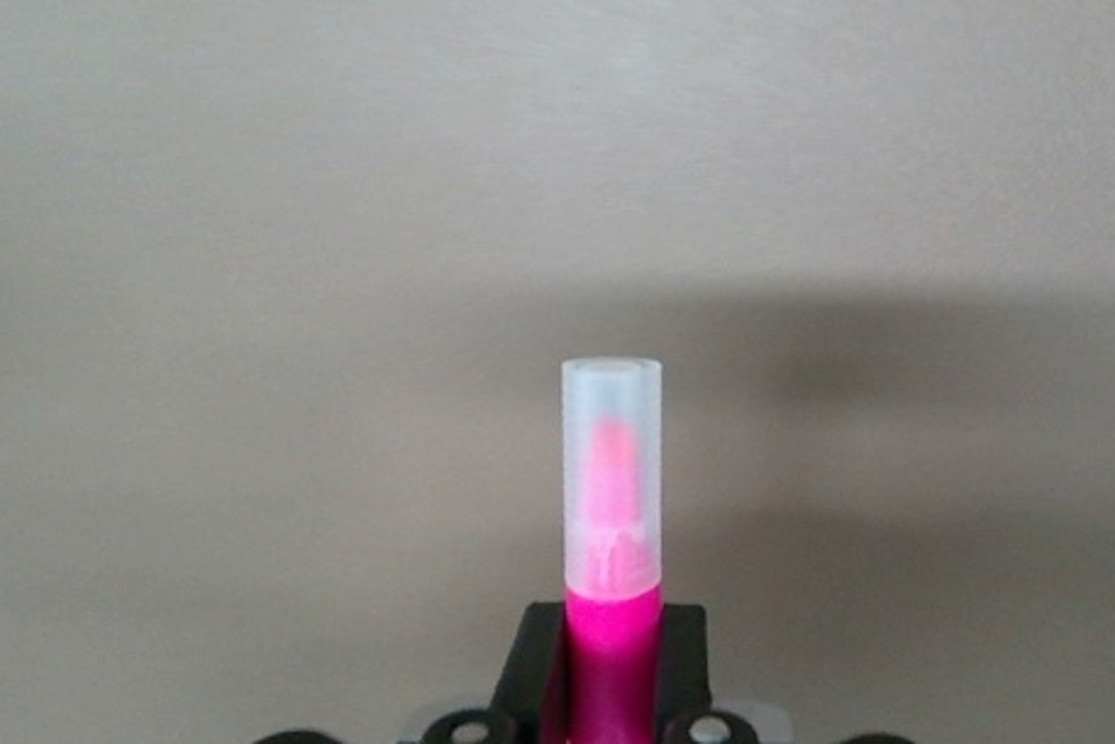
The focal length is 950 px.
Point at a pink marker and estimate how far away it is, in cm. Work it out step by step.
Pixel: (611, 403)
Edges: (569, 618), (659, 618)
Size in the image = 659 - 569 = 90 px
Actual size ~ 1.4 cm
Distance from the camera = focal length * actual size / size in the image = 950 * 1.4 / 90 = 14.8 cm
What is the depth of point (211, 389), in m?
0.269
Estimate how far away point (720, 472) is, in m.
0.261
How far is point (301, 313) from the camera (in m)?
0.263
